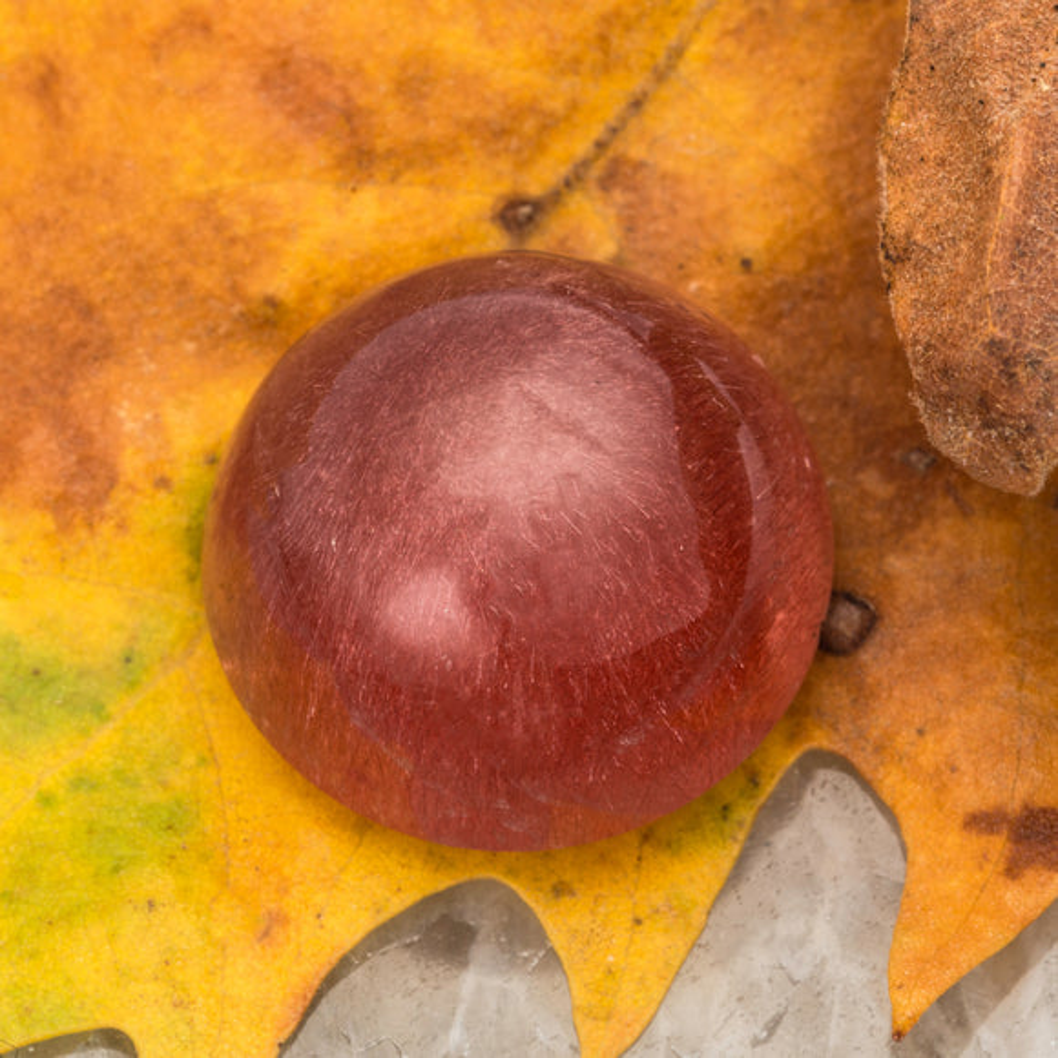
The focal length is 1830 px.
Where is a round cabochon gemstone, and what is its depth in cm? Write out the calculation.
Location: (517, 555)
Edge pixels: (210, 593), (823, 511)
Size in pixels = √((823 − 210)² + (593 − 511)²) = 618 px
Physical size ≈ 2.0 cm
Depth = focal length × physical size ÷ size in pixels = 1830 × 2.0 ÷ 618 = 5.9 cm
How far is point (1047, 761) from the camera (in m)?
0.07
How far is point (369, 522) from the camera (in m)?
0.06
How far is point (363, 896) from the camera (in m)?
0.07
